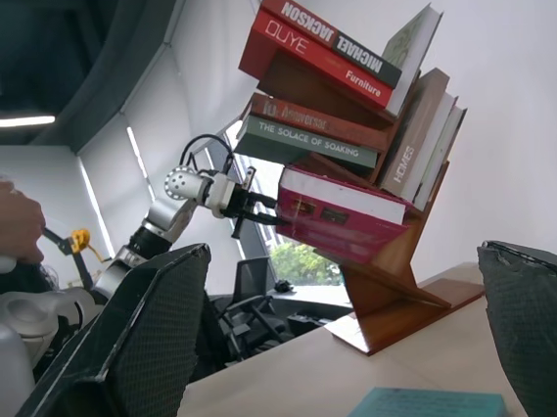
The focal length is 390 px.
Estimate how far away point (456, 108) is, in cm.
63.8
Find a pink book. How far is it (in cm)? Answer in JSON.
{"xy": [340, 218], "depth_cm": 51.6}
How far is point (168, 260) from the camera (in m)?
0.082
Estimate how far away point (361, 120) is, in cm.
60.4
